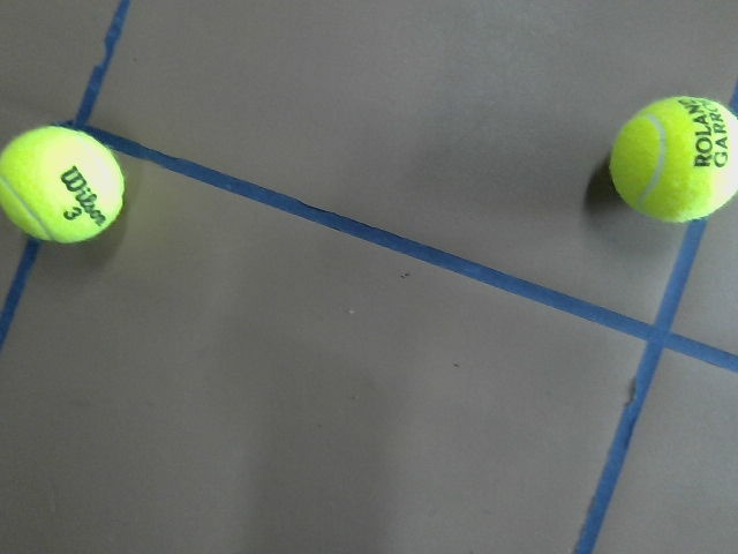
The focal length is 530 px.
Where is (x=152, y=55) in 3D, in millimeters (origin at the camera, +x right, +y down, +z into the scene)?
(-148, -149, 363)

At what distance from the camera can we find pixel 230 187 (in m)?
0.354

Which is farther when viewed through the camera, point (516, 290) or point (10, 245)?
point (10, 245)

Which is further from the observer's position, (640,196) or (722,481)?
(722,481)

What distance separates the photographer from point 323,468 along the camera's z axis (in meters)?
0.342

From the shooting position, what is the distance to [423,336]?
0.341m

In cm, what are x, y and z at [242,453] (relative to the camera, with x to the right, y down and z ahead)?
(-8.3, 11.5, 34.6)

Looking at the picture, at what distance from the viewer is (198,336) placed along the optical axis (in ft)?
1.153

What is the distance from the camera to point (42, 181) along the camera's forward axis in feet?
0.980

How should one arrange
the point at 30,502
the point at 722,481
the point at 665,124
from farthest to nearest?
the point at 30,502, the point at 722,481, the point at 665,124

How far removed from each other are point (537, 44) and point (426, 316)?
19.0cm

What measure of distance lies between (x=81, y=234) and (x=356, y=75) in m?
0.200

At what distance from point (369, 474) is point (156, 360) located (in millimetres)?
158

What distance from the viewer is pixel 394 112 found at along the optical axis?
1.144ft

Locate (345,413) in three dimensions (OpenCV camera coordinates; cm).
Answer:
(-1.6, 8.9, 34.2)

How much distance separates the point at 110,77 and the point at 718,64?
1.312 ft

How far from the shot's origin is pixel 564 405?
332 millimetres

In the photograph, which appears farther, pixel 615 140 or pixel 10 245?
pixel 10 245

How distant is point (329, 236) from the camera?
0.348m

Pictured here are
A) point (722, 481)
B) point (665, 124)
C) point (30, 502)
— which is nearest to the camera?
point (665, 124)

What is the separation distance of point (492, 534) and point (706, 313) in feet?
0.625

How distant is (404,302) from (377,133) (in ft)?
0.368

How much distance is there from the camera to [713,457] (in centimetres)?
32.4
